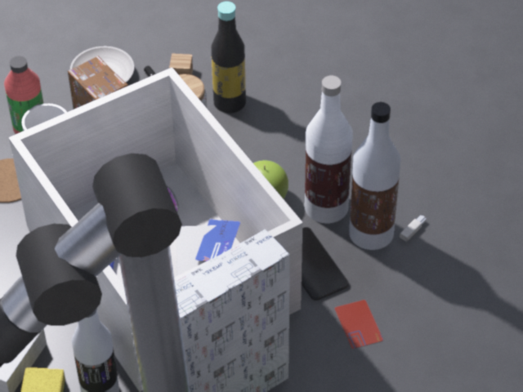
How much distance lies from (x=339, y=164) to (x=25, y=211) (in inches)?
21.11

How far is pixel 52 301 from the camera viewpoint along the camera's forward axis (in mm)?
1623

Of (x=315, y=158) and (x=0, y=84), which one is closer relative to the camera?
(x=315, y=158)

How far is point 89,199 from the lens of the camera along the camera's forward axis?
98.99 inches

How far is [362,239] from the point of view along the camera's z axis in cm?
243.5

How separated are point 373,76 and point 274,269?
30.53 inches

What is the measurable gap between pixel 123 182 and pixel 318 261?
865mm

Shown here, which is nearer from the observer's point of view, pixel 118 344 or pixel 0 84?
pixel 118 344

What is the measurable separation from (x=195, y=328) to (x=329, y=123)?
0.478m

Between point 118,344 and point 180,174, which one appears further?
point 180,174

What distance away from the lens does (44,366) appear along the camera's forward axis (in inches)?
90.49

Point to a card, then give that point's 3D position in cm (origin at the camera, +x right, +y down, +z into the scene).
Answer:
[217,239], at (-7.1, 7.1, 235.3)

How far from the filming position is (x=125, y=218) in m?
1.575

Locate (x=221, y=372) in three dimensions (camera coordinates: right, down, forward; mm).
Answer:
(-58, 261, 2138)

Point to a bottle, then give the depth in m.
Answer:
(21,91), 2.537 m

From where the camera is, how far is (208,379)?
2127mm

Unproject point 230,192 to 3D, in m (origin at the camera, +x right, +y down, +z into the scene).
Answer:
(-0.050, -0.006, 2.389)

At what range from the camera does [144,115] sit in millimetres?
2447

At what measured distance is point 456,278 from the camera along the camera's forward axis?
94.75 inches
